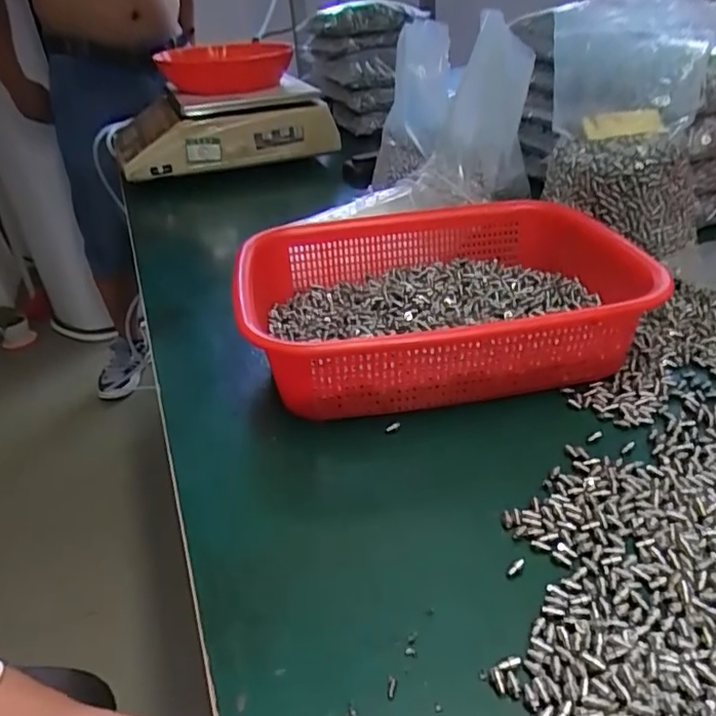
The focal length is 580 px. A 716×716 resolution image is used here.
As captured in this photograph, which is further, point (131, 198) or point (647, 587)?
point (131, 198)

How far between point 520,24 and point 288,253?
1.330ft

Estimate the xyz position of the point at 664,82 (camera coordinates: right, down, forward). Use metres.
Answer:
(0.240, -0.216, 0.459)

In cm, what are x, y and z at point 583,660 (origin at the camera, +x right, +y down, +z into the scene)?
(9.3, 12.5, 24.2)

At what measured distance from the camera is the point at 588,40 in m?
0.528

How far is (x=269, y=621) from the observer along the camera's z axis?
0.277 metres

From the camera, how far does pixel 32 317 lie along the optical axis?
8.440ft

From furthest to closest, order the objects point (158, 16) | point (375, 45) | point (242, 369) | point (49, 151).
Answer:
1. point (158, 16)
2. point (49, 151)
3. point (375, 45)
4. point (242, 369)

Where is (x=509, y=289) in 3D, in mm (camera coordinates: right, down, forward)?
(124, -56, 481)

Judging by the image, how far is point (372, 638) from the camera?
26.5 cm

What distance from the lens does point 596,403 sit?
0.387 m

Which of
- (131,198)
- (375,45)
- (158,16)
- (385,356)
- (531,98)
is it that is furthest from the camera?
(158,16)

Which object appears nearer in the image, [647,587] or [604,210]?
[647,587]

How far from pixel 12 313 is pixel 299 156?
1970 millimetres

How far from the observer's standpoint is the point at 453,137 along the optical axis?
633 millimetres

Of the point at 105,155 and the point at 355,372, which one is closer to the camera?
the point at 355,372

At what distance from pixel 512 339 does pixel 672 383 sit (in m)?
0.132

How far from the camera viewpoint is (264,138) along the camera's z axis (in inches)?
38.23

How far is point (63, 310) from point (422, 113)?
2.042 metres

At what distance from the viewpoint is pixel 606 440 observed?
1.186ft

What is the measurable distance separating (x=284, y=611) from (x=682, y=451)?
0.244 metres

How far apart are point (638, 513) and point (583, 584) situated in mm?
58

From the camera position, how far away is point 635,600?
26.7cm
